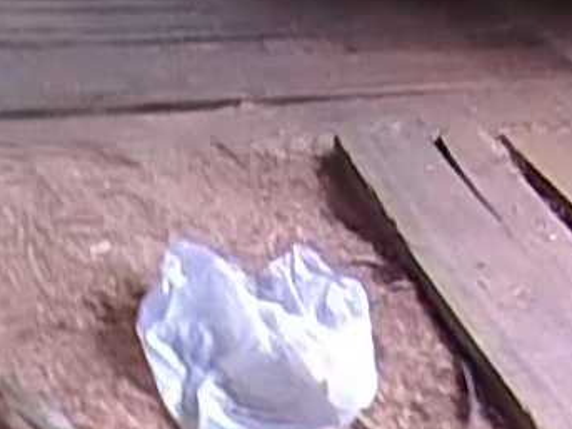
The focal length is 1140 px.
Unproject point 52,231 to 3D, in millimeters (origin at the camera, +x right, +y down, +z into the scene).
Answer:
(-228, 17, 1152)

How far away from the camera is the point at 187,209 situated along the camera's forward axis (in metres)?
1.234

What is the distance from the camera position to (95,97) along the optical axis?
4.989ft

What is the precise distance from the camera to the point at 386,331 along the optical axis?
0.998m

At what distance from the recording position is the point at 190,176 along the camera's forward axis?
4.342ft

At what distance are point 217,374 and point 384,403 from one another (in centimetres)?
13.5

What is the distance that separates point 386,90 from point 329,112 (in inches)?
5.14

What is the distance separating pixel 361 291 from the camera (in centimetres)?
105.1

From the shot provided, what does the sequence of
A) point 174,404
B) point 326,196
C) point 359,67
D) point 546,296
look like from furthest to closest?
point 359,67, point 326,196, point 546,296, point 174,404

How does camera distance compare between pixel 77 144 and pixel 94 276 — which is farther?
pixel 77 144

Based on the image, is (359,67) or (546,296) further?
(359,67)

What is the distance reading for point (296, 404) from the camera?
0.882 m

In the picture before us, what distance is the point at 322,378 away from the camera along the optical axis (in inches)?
34.76

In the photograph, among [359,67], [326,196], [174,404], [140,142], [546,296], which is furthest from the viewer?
[359,67]

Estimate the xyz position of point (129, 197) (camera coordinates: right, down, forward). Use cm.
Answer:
(-16.5, -1.7, 123.6)

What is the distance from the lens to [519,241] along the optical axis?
113.9cm

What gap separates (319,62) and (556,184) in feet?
1.693

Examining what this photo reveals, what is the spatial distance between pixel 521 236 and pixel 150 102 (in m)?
0.588

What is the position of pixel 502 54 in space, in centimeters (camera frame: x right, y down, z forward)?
(33.8, -25.0, 176.1)

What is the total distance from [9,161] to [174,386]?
465 mm

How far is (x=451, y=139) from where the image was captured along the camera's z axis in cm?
138.8

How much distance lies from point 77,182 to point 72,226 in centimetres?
11.5

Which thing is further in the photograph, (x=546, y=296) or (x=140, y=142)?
(x=140, y=142)
